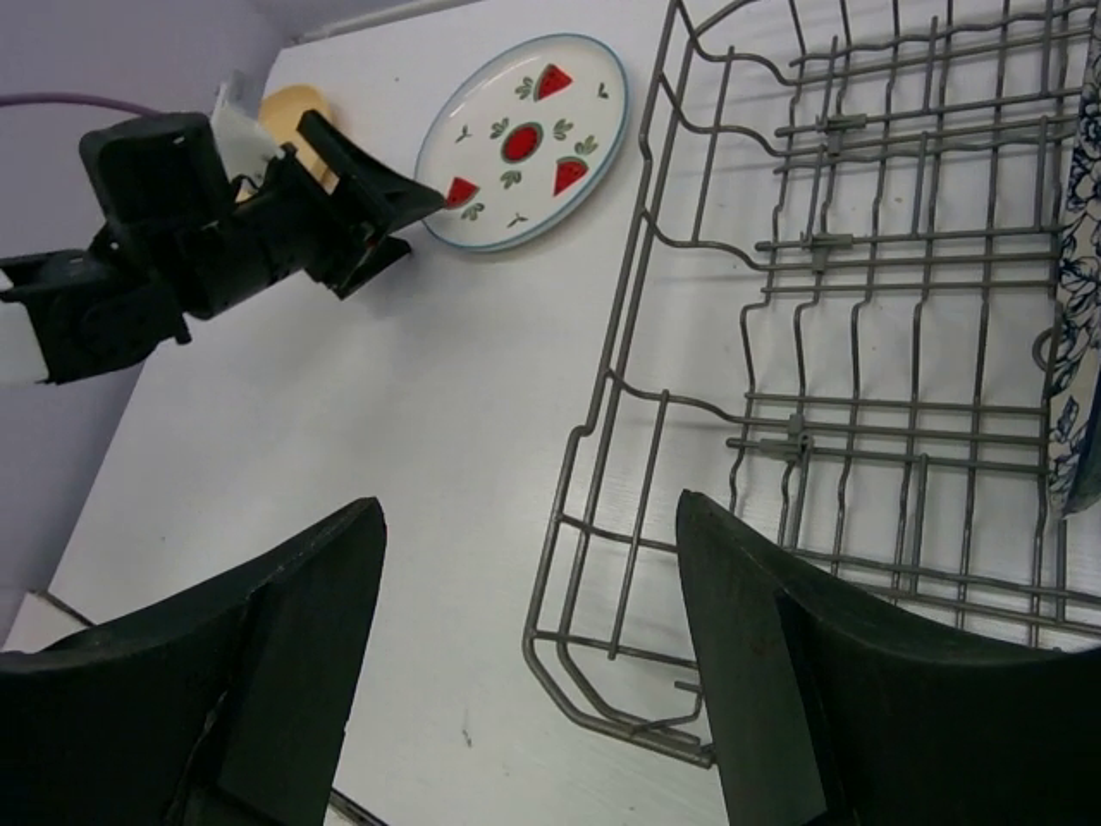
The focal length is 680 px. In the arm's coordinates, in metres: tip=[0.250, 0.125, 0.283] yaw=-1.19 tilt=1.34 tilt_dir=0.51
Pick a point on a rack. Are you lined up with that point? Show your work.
Rack: at (850, 202)
Going straight down, the gripper lands at: (786, 636)
Gap right in the picture ≈ 0.079 m
Gap up in the picture ≈ 0.246 m
Picture right, in the arm's axes = (cos(yaw), sin(yaw)) = (cos(-1.19), sin(-1.19)) = (0.372, -0.928)
Picture up, in the arm's axes = (-sin(yaw), cos(yaw)) = (0.928, 0.372)
Move = gap right · picture right + gap up · picture up = 0.079 · (0.372, -0.928) + 0.246 · (0.928, 0.372) = (0.258, 0.018) m
Target = tip + move = (0.250, 0.125) + (0.258, 0.018) = (0.508, 0.143) m
Length of the move = √(0.258² + 0.018²) = 0.259 m
Lined up (within 0.02 m)? 0.259 ≥ 0.02, so no
